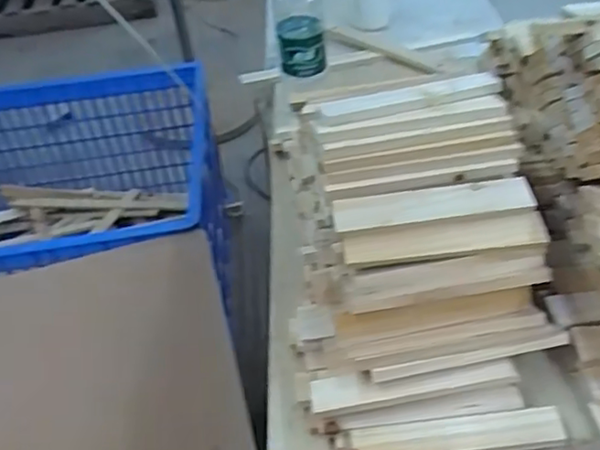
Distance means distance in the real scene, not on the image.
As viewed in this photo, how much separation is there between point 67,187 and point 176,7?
1172 millimetres

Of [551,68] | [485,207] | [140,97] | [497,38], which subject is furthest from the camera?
[140,97]

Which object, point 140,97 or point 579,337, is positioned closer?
point 579,337

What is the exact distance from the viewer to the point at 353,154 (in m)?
0.464

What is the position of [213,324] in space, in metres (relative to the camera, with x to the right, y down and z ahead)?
(-0.141, 0.162, 1.038)

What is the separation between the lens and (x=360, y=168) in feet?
1.526

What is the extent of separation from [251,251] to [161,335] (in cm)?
62.9

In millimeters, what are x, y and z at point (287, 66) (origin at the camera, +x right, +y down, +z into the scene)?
(-15, -198, 750)

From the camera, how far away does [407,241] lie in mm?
455

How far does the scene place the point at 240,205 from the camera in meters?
1.737

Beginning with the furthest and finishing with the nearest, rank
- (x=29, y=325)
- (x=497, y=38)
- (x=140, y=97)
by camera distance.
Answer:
1. (x=140, y=97)
2. (x=29, y=325)
3. (x=497, y=38)

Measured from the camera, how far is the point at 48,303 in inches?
42.22

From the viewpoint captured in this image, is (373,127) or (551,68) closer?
(373,127)

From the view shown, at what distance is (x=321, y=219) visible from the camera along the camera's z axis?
0.503 m

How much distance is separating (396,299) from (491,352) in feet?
0.288

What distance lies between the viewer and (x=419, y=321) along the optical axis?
47.4cm

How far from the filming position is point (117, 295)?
3.512 ft

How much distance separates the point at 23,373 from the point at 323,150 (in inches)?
30.78

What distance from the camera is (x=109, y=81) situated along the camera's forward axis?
5.028 feet

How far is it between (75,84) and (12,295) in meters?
0.649

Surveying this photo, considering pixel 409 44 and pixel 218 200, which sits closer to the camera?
pixel 409 44

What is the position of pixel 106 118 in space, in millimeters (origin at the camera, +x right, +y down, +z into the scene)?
(-498, -279, 1602)
